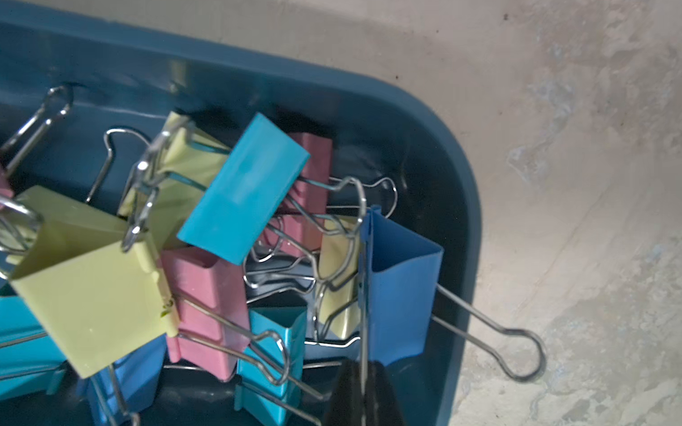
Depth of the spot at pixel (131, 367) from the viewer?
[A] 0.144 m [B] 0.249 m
A
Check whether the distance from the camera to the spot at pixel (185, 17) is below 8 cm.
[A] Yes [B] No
B
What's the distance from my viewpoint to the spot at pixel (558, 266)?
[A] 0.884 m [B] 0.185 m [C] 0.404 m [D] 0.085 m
B
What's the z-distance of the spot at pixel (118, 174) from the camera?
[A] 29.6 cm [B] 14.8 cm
B
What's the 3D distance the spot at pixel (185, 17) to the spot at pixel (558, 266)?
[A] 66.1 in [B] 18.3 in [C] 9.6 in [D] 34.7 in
C
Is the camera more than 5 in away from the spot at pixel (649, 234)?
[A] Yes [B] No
A
